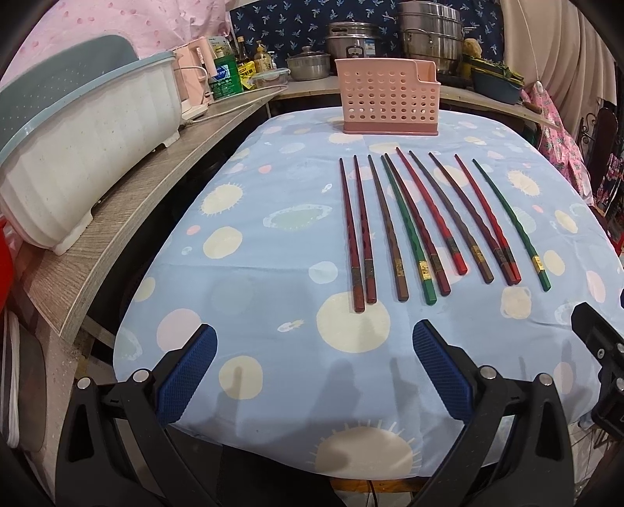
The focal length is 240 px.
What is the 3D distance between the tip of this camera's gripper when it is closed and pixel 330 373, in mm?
50

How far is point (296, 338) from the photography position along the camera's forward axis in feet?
0.55

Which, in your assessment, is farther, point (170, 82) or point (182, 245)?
point (170, 82)

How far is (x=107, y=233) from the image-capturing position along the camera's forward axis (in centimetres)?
19.7

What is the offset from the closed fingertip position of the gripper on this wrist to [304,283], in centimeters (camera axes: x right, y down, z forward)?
(-0.7, -0.9, 6.9)

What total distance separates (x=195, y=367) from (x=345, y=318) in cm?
11.5

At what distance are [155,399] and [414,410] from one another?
14.1cm

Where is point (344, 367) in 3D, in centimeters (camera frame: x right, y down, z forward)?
(2.1, 7.7, 14.8)

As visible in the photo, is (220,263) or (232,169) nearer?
(220,263)

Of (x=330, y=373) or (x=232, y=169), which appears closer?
(x=330, y=373)

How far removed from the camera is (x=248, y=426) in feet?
0.41

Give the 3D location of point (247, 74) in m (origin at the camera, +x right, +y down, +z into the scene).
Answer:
(-0.290, -0.789, 0.819)

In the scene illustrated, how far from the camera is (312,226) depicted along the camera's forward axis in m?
0.24

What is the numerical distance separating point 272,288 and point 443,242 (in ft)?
0.54

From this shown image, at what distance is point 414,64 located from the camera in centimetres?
28.0

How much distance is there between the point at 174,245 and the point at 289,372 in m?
0.21

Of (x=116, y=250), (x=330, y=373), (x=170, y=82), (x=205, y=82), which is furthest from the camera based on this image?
(x=205, y=82)

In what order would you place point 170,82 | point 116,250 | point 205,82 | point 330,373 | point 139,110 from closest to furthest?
point 330,373 < point 116,250 < point 139,110 < point 170,82 < point 205,82

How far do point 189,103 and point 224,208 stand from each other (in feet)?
1.55

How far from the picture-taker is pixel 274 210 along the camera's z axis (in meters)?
0.27

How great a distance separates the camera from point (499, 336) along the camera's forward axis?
0.14 meters

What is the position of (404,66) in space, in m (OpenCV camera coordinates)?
(0.151, -0.308, 0.285)

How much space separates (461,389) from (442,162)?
1.080ft

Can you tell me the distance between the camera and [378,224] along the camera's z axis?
233mm

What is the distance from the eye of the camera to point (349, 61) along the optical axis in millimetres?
302

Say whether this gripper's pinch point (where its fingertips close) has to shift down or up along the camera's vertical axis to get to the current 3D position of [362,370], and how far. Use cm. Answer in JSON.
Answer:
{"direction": "down", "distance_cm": 4.4}

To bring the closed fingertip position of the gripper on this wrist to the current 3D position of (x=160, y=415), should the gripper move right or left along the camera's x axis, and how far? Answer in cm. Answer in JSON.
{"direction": "left", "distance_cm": 4.9}
